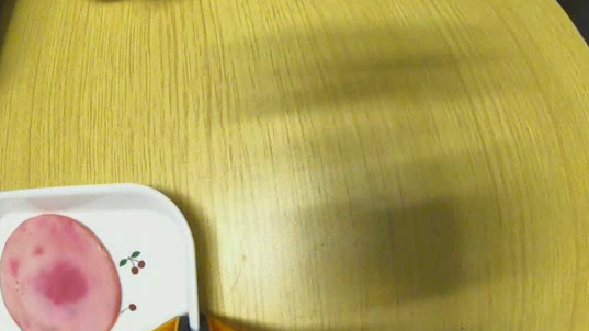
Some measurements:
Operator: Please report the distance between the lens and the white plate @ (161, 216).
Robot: Roughly 15.1 cm from the viewpoint.
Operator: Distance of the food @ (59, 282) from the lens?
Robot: Estimated at 14.0 cm.
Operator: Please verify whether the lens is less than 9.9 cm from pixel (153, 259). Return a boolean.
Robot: False
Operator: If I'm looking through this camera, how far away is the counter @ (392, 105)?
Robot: Around 15.9 cm.
